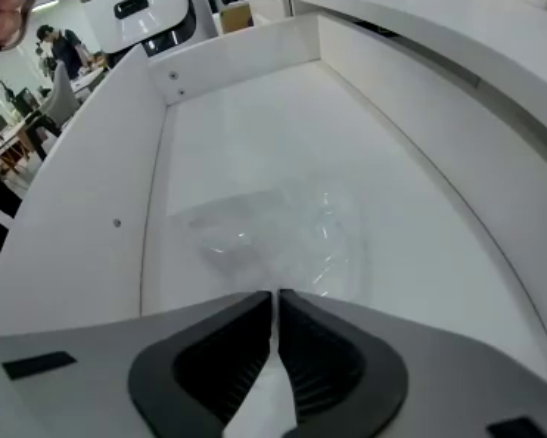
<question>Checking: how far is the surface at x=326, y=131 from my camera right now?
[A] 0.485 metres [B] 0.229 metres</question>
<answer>[B]</answer>
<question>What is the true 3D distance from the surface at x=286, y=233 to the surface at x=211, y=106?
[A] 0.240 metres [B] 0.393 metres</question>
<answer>[A]</answer>
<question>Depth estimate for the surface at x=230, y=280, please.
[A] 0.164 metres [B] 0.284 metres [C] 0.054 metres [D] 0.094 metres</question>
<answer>[A]</answer>
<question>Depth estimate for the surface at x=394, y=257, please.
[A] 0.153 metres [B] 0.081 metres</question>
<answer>[A]</answer>
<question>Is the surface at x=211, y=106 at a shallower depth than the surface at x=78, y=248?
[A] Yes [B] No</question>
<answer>[B]</answer>
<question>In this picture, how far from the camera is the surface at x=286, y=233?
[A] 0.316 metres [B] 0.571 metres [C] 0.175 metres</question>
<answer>[C]</answer>
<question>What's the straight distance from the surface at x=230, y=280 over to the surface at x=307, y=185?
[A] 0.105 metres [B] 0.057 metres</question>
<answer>[A]</answer>
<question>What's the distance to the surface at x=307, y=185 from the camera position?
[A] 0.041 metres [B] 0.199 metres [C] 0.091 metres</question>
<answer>[B]</answer>
